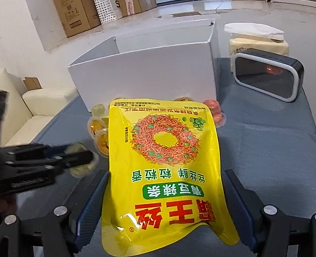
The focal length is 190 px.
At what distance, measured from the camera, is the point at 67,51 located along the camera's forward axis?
0.79 meters

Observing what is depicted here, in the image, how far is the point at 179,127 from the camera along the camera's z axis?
0.13 meters

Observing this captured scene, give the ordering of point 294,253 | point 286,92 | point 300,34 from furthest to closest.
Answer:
point 300,34, point 286,92, point 294,253

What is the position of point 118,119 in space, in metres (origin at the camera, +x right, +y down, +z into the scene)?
(-0.029, -0.007, 0.133)

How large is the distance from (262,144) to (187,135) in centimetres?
15.6

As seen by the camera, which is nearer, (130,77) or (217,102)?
(217,102)

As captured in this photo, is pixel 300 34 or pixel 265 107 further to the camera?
pixel 300 34

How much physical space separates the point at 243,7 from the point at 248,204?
580mm

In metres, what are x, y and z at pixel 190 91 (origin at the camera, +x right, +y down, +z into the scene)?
(0.052, -0.059, 0.296)

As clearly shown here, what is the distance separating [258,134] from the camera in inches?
9.47

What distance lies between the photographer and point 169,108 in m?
0.14

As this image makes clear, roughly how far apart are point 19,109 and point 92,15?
0.84 metres

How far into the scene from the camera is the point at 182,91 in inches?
11.83

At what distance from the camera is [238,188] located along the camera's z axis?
8.7 cm

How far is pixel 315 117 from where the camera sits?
51.4 centimetres

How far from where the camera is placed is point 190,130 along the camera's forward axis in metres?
0.13

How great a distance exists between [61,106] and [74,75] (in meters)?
0.70
